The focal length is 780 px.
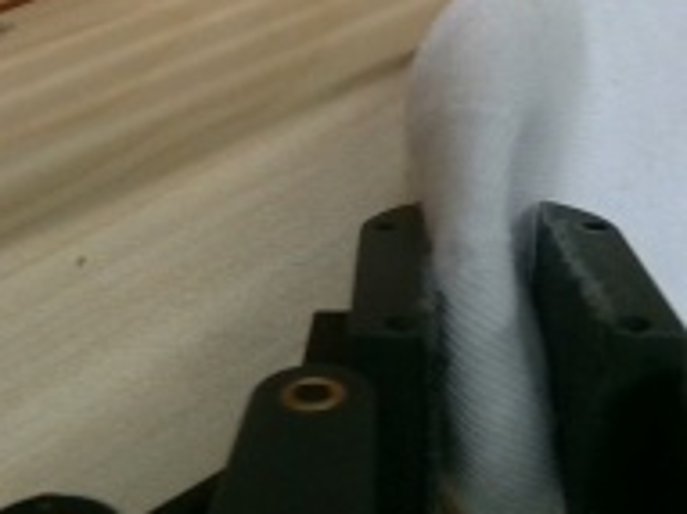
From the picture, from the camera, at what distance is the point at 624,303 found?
75 mm

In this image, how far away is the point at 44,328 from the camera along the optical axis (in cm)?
11.3

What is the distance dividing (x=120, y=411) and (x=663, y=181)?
0.269 ft

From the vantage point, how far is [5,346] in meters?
0.112

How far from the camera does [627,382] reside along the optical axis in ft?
0.232

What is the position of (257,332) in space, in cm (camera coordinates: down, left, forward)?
(1.1, 1.2, 11.4)

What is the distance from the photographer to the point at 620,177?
0.108 meters

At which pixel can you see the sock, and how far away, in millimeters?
[656, 152], 111 millimeters

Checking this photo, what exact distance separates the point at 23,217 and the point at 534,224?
0.244ft

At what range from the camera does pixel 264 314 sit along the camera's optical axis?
0.115 meters

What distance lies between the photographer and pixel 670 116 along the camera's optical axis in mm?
116

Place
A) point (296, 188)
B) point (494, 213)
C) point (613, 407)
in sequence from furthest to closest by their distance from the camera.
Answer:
point (296, 188), point (494, 213), point (613, 407)

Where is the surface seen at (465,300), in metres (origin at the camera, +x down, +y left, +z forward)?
(0.005, -0.014, 0.089)

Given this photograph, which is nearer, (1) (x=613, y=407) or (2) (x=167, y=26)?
(1) (x=613, y=407)

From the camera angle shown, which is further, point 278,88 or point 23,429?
point 278,88

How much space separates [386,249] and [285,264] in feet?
0.107

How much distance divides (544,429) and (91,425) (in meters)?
0.060

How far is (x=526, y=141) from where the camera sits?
0.338ft
